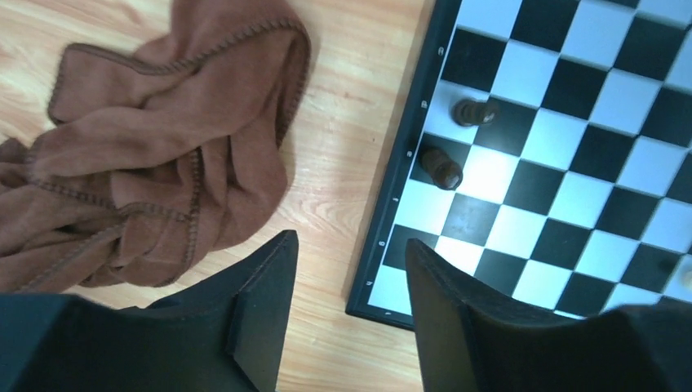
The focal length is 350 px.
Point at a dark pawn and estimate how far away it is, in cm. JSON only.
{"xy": [443, 169], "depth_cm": 18.7}
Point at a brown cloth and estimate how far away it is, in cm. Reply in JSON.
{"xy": [145, 185], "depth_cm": 20.7}
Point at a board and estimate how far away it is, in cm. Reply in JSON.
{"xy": [561, 222], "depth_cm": 23.0}
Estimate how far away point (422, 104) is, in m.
0.21
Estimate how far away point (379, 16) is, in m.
0.22
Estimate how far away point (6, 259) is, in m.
0.21
